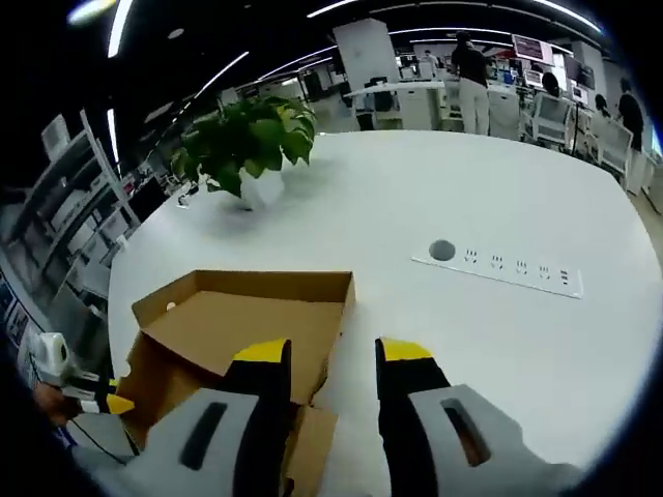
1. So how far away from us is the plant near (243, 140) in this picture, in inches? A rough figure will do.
approx. 16 in
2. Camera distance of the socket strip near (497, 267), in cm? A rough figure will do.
approx. 24 cm
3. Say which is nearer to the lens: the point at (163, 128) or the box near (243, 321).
the box near (243, 321)
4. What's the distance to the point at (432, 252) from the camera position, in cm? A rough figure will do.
approx. 30 cm
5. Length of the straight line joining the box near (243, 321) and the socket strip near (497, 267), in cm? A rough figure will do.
approx. 34 cm
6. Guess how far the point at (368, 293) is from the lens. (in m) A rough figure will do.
approx. 0.28 m
